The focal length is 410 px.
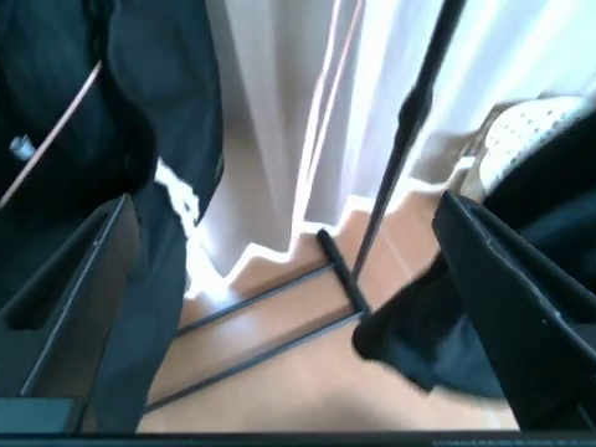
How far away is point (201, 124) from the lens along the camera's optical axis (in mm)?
412

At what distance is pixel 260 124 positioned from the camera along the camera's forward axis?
0.663 meters

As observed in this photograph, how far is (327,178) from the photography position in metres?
0.963

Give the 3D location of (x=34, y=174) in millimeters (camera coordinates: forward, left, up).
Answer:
(273, 191, 36)

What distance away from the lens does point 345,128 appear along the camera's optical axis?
0.792 m

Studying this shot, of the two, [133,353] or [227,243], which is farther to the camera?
[227,243]

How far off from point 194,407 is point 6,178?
3.224ft

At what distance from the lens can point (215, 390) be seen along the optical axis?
109.8 centimetres

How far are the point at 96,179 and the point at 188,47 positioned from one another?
15.0 centimetres

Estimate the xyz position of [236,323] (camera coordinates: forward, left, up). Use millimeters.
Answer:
(1183, 185, -297)

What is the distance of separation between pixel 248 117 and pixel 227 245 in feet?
1.635

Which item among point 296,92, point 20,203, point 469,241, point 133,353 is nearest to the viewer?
point 469,241

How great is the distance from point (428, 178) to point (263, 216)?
0.576m

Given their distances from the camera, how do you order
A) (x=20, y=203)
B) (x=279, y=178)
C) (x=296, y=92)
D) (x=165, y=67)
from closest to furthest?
(x=20, y=203) → (x=165, y=67) → (x=296, y=92) → (x=279, y=178)

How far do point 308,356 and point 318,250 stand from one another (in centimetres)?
32.2

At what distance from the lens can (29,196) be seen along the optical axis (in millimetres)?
273

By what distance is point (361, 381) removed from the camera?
1.103m

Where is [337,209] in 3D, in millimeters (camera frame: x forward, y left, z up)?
(1134, -105, 40)

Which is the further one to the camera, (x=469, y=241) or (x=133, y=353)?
(x=133, y=353)

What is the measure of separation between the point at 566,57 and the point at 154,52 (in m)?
0.987

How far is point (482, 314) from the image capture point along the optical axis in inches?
4.96

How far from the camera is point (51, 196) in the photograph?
0.935 feet

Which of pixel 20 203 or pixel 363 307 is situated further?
pixel 363 307
